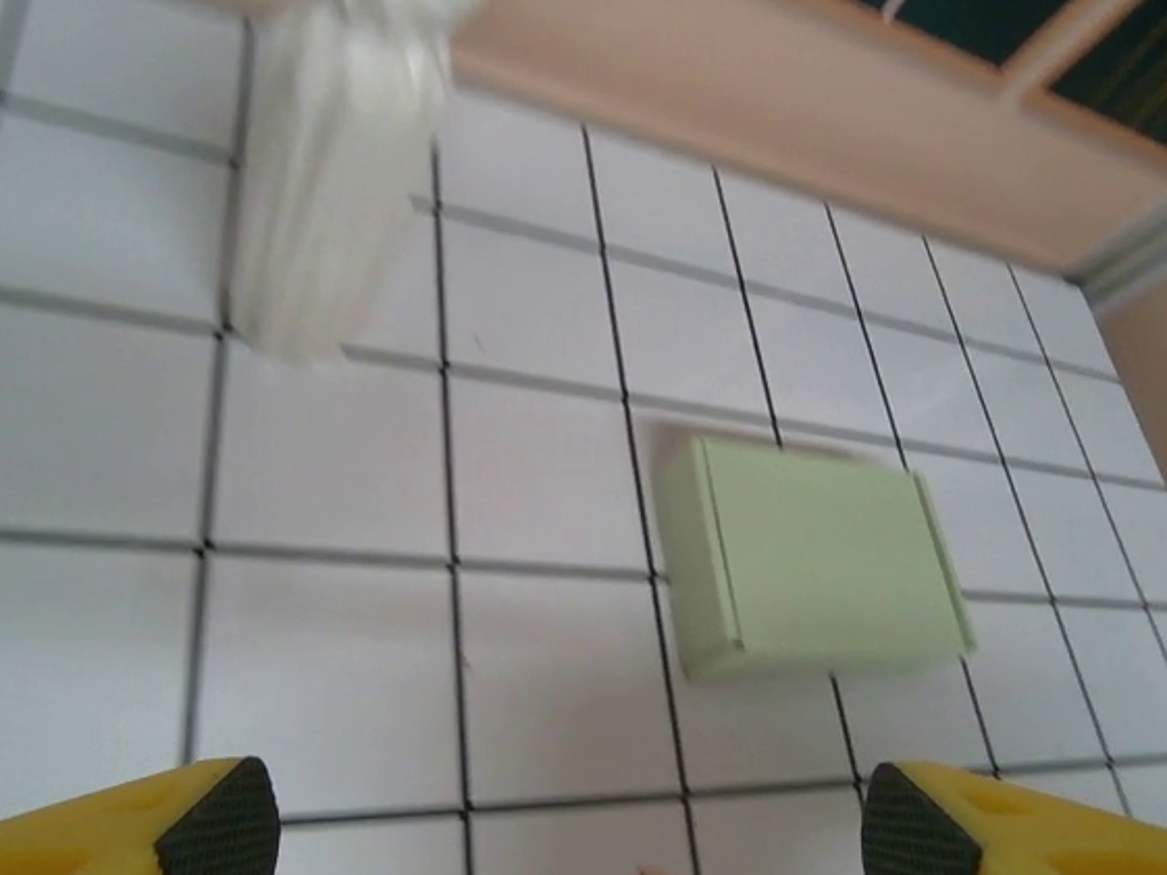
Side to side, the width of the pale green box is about 11.0 centimeters.
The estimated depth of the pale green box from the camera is 38.7 centimeters.
